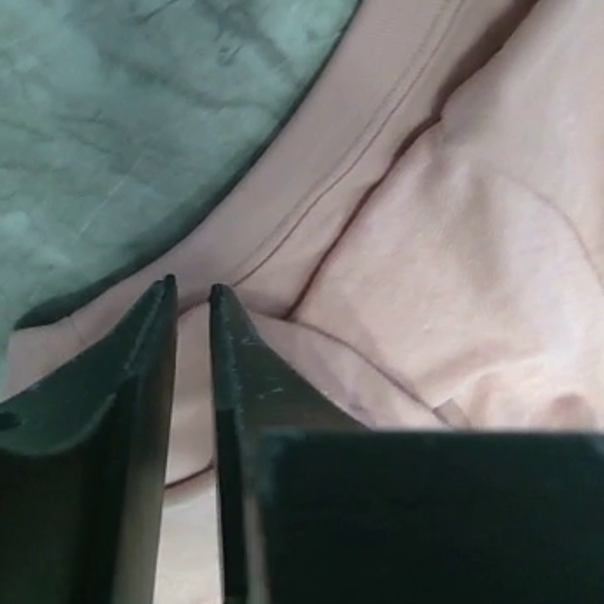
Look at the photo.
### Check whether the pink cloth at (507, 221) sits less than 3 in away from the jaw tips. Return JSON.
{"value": false}

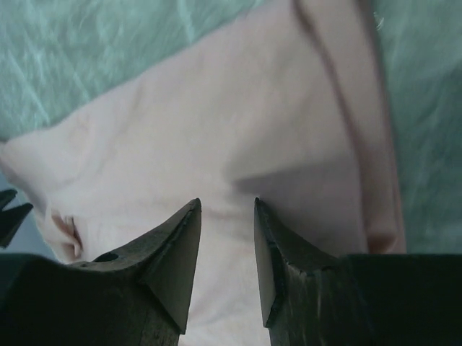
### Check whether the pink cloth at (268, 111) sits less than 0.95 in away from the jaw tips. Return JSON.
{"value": false}

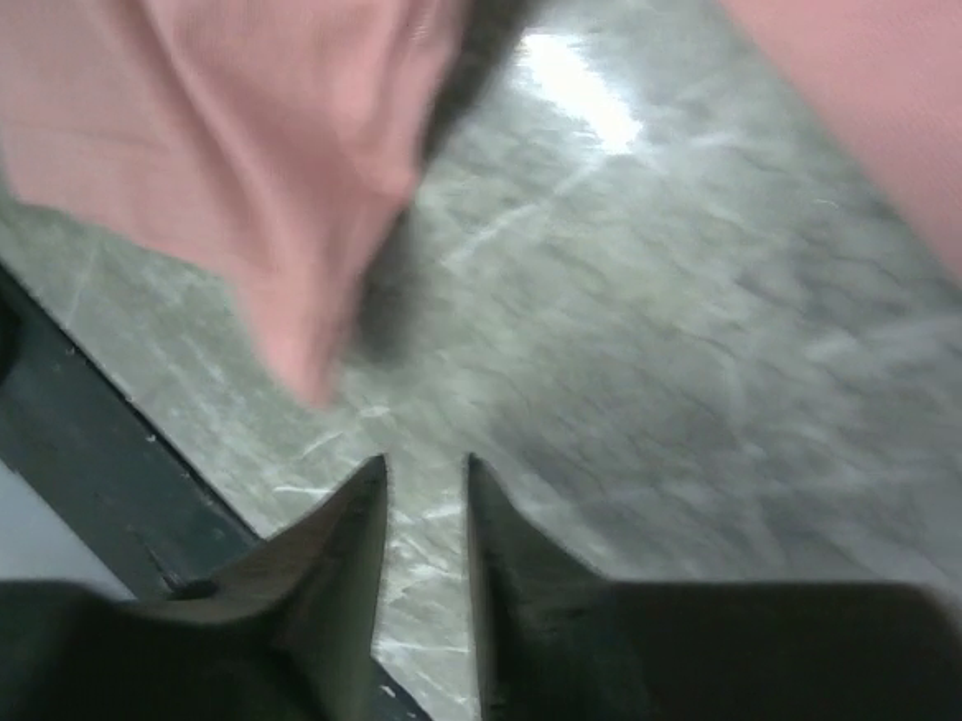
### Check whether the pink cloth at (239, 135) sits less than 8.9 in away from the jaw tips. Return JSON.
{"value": true}

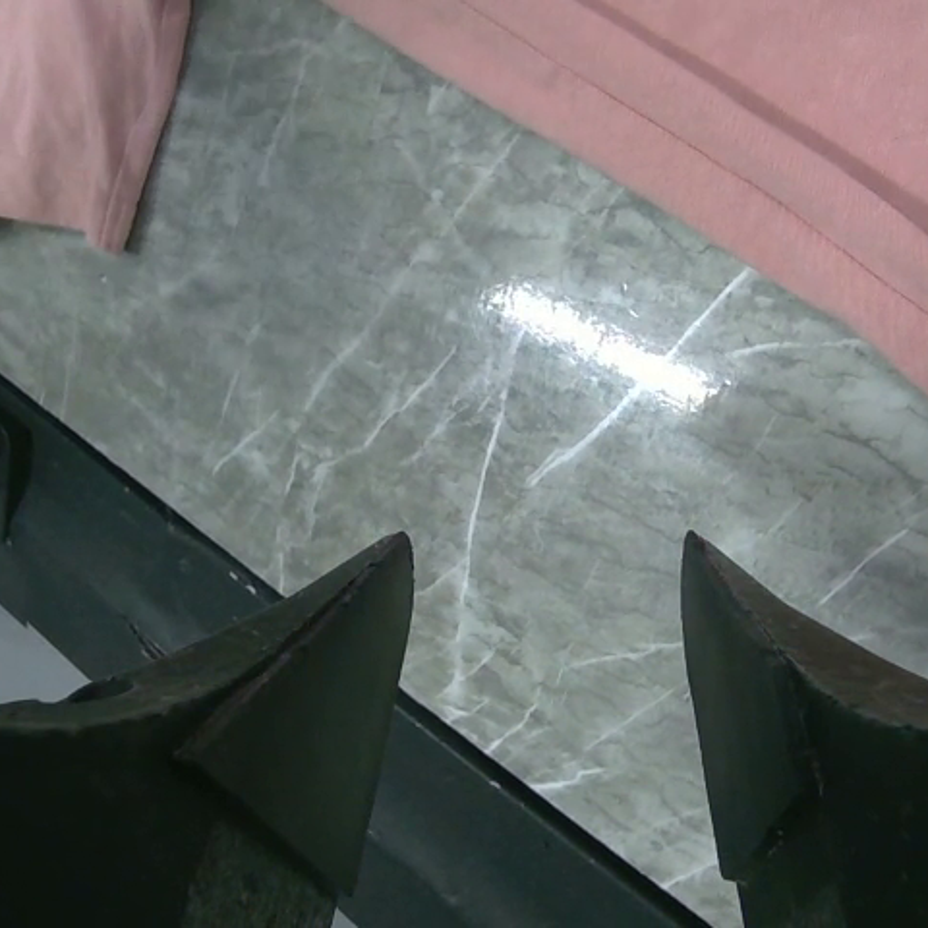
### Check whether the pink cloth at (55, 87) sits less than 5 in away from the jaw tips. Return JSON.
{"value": false}

